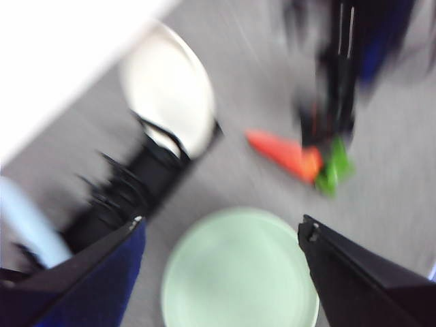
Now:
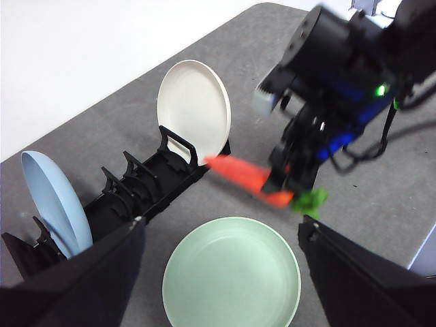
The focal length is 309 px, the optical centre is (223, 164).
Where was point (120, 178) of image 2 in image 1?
[109, 182]
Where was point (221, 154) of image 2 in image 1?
[214, 141]
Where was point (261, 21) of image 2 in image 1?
out of view
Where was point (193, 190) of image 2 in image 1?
[188, 185]
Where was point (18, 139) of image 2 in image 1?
[0, 155]
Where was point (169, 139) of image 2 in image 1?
[153, 130]
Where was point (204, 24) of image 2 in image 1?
out of view
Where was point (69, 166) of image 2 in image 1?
[55, 177]
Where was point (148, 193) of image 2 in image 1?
[138, 197]
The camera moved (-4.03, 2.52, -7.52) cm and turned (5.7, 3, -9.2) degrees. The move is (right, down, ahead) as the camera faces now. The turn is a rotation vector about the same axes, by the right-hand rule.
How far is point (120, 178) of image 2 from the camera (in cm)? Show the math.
Same point in image 1: (109, 182)
Lens distortion: small
Without the rotation = (109, 182) rotated by (-5.7, -3, 9.2) degrees = (85, 193)
Shift in x = 85 - 120 = -35 px
Pixels from centre = 85 - 223 = -138 px
Depth = (focal length · move right - pixels from centre · move ahead) / shift = (309 · (-4.03) - (-138) · (-7.52)) / (-35) = (-1245.27 - 1037.76) / (-35) = -2283.03 / (-35) = 65.2 cm
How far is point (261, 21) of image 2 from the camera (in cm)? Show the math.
Same point in image 1: out of view, so can't triangulate
Depth by eye ≈ 100.6 cm
